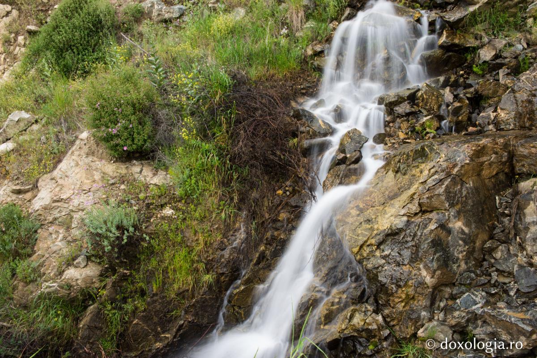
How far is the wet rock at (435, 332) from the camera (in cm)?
319.5
